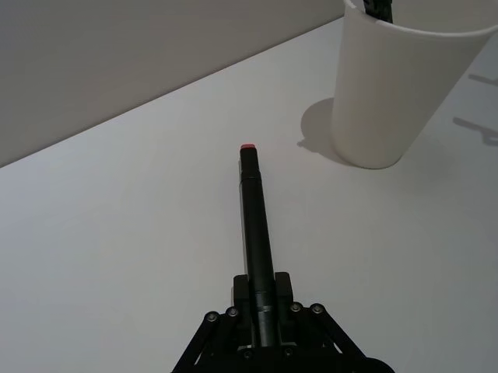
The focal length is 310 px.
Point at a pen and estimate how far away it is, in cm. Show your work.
Pixel: (253, 218)
Endpoints: (243, 247), (269, 244)
Size in the image = sqrt((269 - 243)^2 + (247 - 244)^2) = 26 px
Real size ≈ 1.6 cm
Depth = focal length * real size / size in the image = 310 * 1.6 / 26 = 19.1 cm
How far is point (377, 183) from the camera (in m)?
0.24
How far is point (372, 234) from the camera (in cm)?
21.5
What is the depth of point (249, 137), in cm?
27.3
